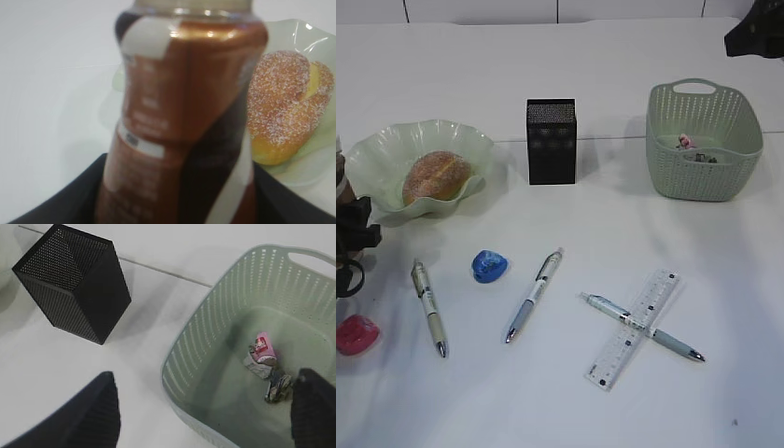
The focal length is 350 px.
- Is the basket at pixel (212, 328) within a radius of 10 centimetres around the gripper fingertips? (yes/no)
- no
